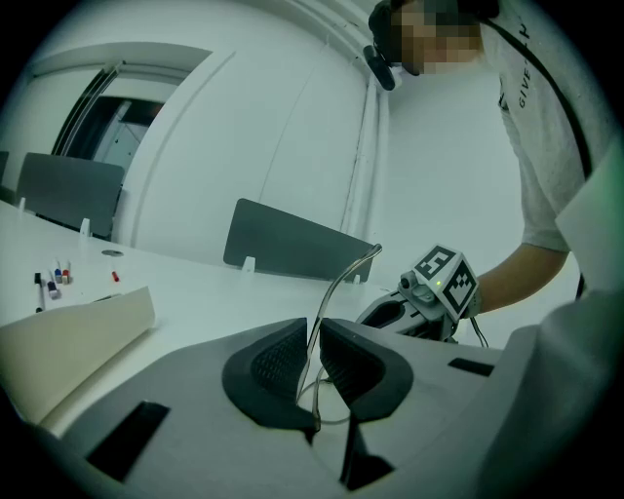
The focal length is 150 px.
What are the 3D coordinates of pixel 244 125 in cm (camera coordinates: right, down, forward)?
(-32.2, -57.8, 53.5)

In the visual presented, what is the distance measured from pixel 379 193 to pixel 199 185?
1.11 meters

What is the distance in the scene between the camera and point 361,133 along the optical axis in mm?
944

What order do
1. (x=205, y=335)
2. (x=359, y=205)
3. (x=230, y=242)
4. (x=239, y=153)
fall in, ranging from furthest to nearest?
1. (x=359, y=205)
2. (x=239, y=153)
3. (x=230, y=242)
4. (x=205, y=335)

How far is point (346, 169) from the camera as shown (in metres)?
0.91

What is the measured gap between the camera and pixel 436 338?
15.5 centimetres

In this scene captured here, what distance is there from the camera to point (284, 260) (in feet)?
1.95

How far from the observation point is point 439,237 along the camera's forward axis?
2.558 ft

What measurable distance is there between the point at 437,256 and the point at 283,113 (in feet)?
3.06

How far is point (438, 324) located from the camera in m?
0.15

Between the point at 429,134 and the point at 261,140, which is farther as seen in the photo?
the point at 429,134

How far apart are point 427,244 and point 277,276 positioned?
3.083ft

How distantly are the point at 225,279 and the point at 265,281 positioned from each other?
0.13 meters

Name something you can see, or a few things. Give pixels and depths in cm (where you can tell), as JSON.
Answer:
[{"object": "divider panel", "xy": [292, 244], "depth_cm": 60.5}, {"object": "tray", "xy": [78, 341]}]

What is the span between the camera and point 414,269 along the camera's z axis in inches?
8.11

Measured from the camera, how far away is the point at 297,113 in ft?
2.19

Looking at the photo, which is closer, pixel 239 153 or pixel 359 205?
pixel 239 153

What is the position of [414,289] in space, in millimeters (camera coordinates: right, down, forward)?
(152, 62, 191)
